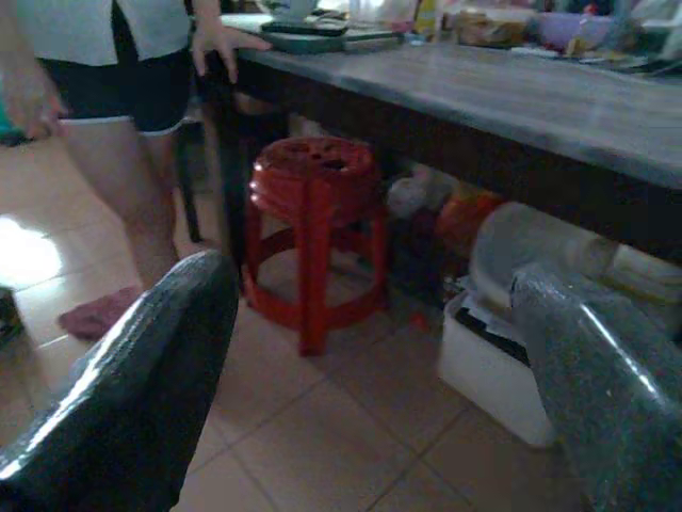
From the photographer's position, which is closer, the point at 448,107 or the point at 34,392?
the point at 448,107

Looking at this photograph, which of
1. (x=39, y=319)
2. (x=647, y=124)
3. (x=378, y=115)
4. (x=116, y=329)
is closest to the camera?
(x=116, y=329)

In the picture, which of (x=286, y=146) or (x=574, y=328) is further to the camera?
(x=286, y=146)

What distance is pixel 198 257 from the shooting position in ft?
0.300

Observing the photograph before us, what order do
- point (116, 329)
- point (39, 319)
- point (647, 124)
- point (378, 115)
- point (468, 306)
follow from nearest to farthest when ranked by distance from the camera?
point (116, 329) < point (647, 124) < point (378, 115) < point (468, 306) < point (39, 319)

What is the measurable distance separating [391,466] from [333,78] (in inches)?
27.95

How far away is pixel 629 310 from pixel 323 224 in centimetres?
80.7

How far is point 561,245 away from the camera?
0.953m

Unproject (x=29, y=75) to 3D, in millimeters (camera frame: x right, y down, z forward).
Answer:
(-476, -267, 666)

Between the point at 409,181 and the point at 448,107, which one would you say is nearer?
the point at 448,107

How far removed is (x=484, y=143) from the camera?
0.460m

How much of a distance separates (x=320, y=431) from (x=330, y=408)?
58 millimetres

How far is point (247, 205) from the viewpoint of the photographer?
1010 millimetres

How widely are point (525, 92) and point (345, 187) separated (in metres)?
0.415

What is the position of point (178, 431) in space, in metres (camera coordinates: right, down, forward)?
(-0.026, 0.030, 0.071)

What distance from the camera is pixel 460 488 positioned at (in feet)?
2.654

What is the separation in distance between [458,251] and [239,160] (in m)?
0.570

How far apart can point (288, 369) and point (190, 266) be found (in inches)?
38.23

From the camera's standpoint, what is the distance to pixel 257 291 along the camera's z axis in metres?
1.055

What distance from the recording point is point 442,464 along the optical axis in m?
0.843

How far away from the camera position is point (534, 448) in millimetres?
867

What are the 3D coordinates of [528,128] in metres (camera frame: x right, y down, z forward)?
(0.184, -0.118, 0.421)

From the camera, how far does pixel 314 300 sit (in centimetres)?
94.8
